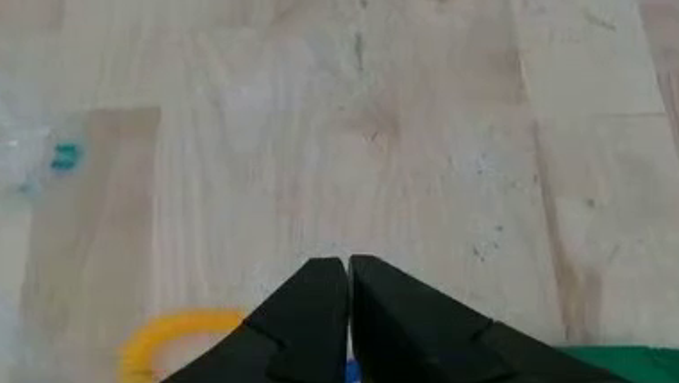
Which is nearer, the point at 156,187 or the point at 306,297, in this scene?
the point at 306,297

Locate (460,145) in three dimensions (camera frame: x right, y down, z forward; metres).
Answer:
(0.043, -0.017, 0.220)

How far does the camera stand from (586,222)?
0.683ft

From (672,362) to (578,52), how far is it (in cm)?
11.2

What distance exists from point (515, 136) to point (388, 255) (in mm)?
64

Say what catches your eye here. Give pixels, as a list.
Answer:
- yellow ring [174, 340]

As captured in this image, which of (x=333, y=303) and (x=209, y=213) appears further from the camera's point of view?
(x=209, y=213)

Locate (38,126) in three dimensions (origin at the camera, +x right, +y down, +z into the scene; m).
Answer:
(-0.128, -0.028, 0.233)

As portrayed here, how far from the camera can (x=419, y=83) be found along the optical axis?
22.9 centimetres

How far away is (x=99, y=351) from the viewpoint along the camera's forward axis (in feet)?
0.66

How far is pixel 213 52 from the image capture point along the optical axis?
239mm

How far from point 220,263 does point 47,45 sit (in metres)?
0.13

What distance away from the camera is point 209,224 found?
215 millimetres

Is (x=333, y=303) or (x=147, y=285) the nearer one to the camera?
(x=333, y=303)

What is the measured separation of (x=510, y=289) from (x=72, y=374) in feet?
0.51

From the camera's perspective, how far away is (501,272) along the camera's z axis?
0.20m

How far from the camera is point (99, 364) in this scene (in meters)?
0.20

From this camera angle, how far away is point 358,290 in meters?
0.09
